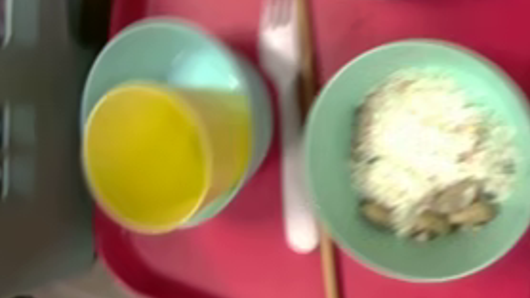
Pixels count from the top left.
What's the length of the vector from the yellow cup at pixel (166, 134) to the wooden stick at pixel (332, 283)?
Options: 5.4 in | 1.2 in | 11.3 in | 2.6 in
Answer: 5.4 in
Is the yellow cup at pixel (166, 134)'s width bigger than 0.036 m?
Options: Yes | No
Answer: Yes
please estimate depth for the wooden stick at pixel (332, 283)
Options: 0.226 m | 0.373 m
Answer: 0.373 m
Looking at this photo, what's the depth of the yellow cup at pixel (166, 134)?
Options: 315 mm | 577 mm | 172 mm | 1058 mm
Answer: 315 mm
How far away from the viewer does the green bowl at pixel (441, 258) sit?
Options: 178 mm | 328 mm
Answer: 328 mm
